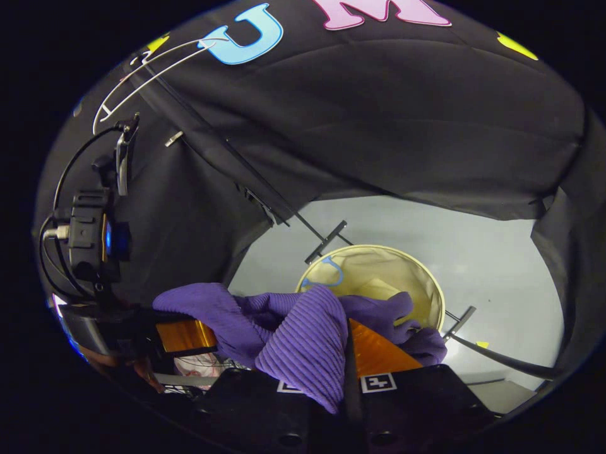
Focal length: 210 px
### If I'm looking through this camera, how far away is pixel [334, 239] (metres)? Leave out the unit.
0.952

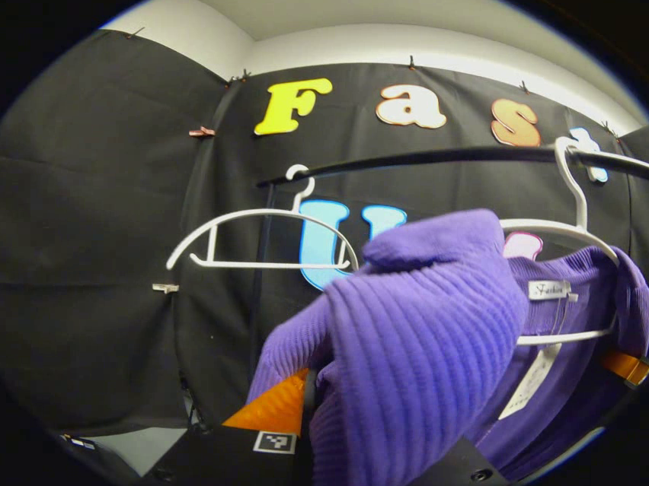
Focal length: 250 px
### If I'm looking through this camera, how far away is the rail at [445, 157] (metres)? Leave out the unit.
0.213

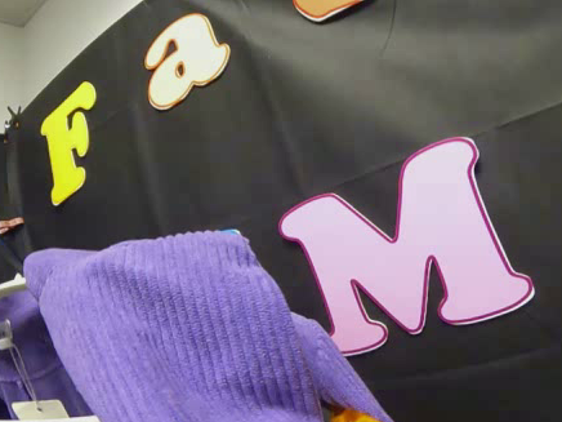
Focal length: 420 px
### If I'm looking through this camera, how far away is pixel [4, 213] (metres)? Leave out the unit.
1.133

